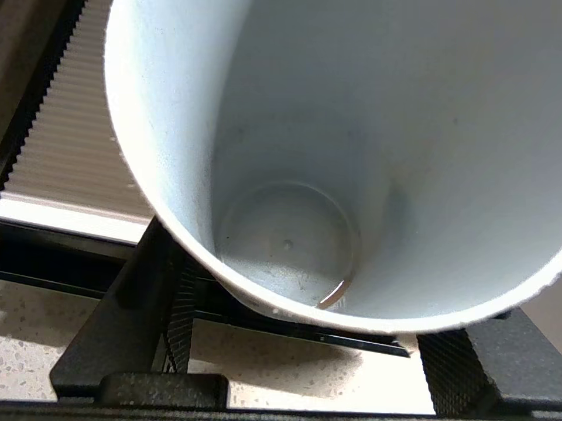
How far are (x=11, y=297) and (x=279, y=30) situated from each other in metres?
0.226

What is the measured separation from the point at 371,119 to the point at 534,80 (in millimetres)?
49

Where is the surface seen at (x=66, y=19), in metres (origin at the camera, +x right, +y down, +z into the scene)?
(-0.119, -0.106, 0.208)

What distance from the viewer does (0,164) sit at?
0.175 metres

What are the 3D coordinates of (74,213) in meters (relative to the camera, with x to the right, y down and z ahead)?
(-0.095, 0.001, 0.173)

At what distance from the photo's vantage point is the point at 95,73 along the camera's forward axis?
0.197 metres

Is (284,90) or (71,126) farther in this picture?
(71,126)

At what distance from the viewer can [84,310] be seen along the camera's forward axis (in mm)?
221

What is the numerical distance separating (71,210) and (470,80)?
0.547 feet

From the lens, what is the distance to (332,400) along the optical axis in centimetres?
21.7

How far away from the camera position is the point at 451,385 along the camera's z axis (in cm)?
8.0

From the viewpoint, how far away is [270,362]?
22.1 centimetres

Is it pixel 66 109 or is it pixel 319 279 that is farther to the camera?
pixel 66 109

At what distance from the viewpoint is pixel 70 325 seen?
21.8cm

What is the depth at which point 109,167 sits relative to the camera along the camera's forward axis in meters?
0.180

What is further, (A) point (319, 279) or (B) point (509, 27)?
(A) point (319, 279)

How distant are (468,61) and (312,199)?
0.087 meters

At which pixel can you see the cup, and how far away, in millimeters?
(363,147), 123 millimeters
